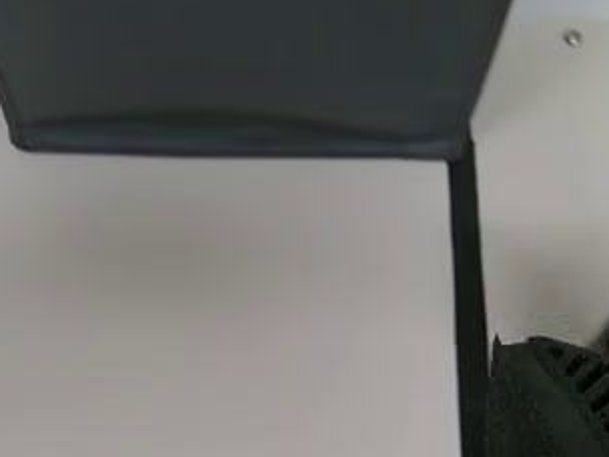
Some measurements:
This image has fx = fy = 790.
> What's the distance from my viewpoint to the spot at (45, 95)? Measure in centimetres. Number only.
48.3
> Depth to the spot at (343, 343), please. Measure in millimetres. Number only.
461
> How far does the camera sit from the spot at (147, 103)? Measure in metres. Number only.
0.481
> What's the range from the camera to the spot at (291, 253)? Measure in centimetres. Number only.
49.1
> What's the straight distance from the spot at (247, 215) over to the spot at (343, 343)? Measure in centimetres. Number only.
10.5
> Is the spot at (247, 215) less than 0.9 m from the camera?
Yes.
